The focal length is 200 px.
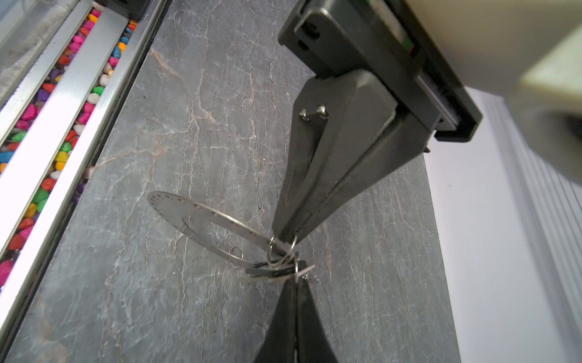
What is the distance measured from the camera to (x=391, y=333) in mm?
351

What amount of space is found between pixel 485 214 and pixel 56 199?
76.9 centimetres

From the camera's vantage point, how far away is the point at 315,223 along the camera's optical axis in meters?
0.10

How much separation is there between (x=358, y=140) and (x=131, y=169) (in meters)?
0.22

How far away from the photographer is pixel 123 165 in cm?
20.0

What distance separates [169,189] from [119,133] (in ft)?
0.23

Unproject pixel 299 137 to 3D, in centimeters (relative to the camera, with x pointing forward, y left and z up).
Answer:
(12.0, -0.3, 2.0)

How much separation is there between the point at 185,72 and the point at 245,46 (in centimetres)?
11.9

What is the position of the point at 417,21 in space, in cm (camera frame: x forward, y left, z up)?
(7.6, -4.6, 5.3)

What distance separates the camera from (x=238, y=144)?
0.28 m

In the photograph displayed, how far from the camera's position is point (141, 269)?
186mm

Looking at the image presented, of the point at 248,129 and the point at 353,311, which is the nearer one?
the point at 248,129

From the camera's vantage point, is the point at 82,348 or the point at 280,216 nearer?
the point at 280,216

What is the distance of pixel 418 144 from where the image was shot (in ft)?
0.29

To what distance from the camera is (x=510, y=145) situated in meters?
0.52

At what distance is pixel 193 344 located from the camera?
0.19 meters
